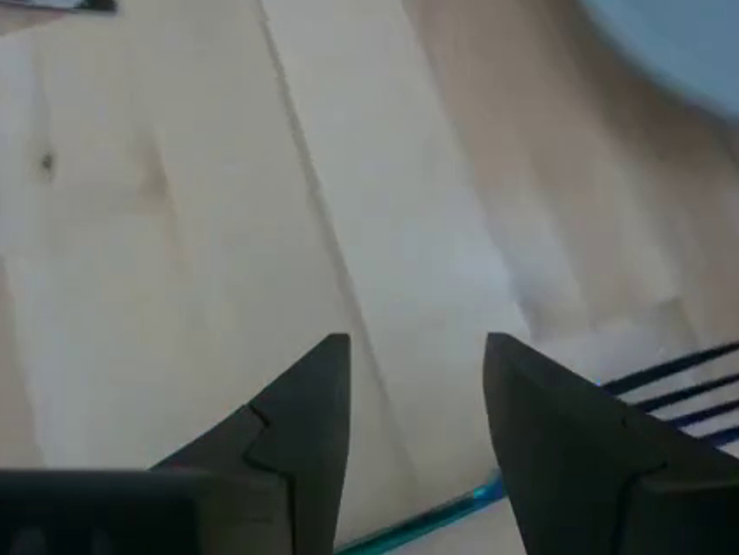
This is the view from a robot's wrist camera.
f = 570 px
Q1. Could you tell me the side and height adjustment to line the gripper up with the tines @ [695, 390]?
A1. Jog 0.080 metres to the right and 0.032 metres down.

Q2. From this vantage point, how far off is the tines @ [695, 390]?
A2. I'd say 0.153 metres.

